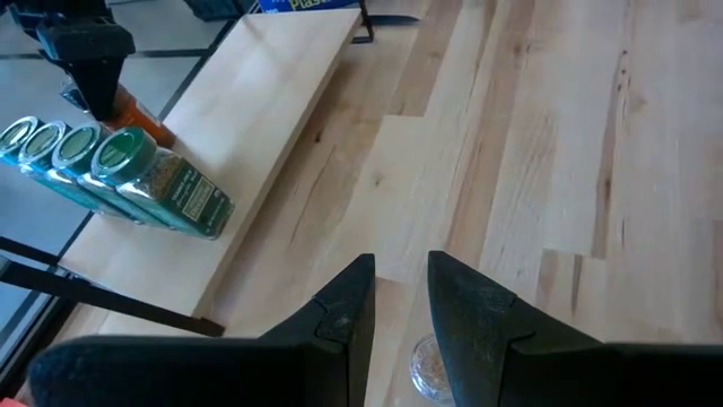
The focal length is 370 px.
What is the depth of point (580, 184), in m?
0.303
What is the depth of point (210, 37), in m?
2.442
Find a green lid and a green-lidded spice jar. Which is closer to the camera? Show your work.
Green lid: pixel (124, 157), depth ~ 25.0 cm
Green-lidded spice jar: pixel (36, 150), depth ~ 28.9 cm
Compare the depths: 25.0 < 28.9
Answer: green lid
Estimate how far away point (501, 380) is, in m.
0.060
